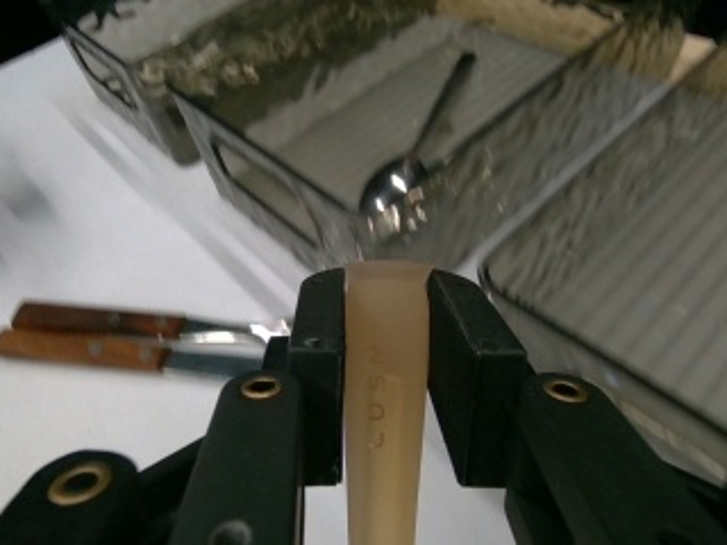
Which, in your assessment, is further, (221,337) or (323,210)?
(221,337)

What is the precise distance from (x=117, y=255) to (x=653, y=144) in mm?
279

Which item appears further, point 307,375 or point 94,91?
point 94,91

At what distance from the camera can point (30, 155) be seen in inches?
14.07

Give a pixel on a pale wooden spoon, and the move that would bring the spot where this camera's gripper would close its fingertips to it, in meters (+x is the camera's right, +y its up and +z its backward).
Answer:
(382, 375), offset (0.001, -0.011, 0.029)

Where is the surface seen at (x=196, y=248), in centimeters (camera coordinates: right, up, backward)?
(-9.5, 1.4, -27.5)

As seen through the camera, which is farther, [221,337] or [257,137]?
[257,137]

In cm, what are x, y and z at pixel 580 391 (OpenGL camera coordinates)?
(2.9, -1.6, -6.8)

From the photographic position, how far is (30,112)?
396mm

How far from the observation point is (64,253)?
288 millimetres

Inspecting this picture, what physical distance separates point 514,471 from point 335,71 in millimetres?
305

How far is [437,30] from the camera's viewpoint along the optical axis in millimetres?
372

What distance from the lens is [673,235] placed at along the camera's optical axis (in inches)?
9.60

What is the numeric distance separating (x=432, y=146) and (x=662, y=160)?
119 mm

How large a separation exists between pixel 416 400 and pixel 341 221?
10.6cm

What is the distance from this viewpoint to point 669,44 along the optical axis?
0.280m

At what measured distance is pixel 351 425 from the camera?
8.4 cm

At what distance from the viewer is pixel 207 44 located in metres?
0.285
